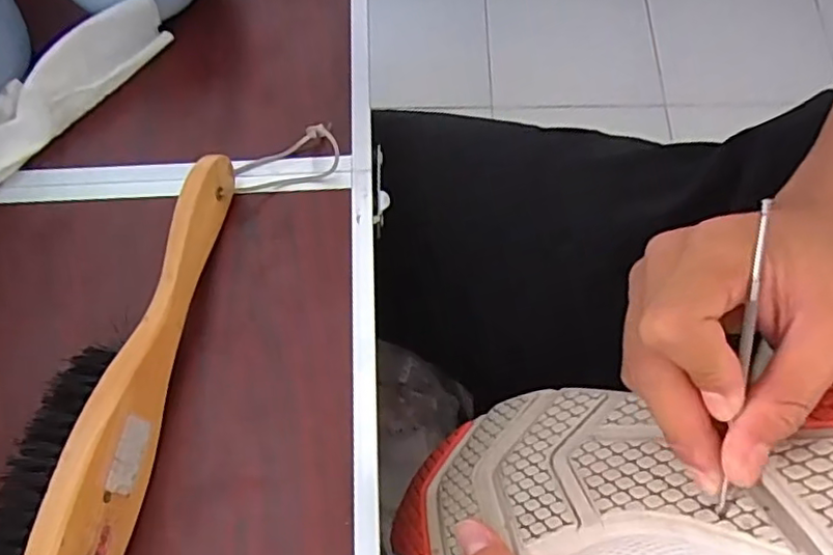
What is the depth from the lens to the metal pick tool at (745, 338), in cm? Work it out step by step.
Edges: (766, 199), (725, 515)
True size parallel to the image plane ≈ 11.6 cm
Size in pixels = √((766 - 725)² + (515 - 199)²) = 319 px
Focal length ≈ 620 px
Distance = focal length × true size / size in pixels = 620 × 11.6 / 319 = 22.5 cm
